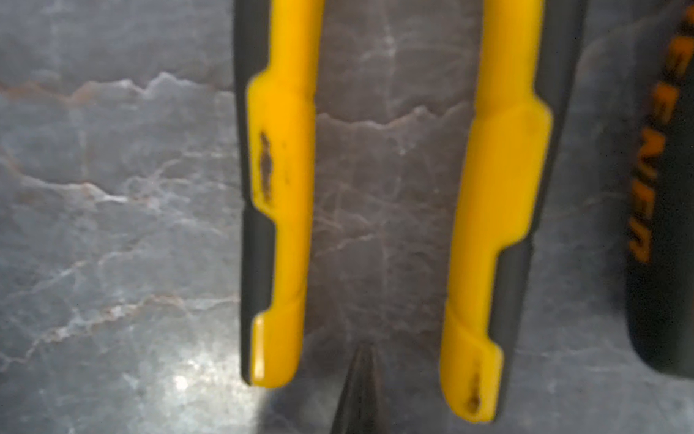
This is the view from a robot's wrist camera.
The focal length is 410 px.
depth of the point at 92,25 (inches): 3
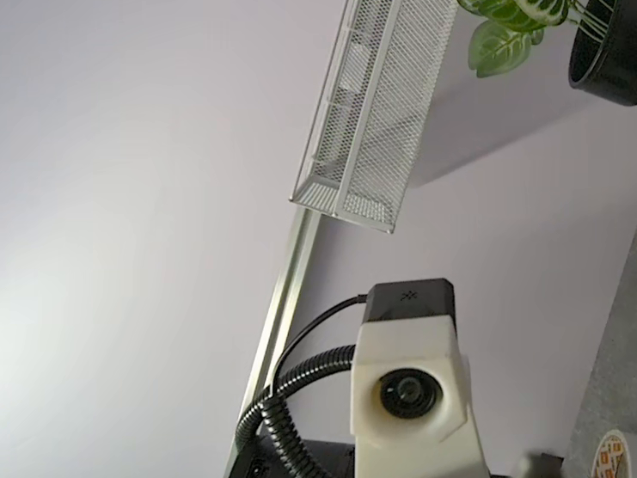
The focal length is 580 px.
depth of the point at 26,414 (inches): 33
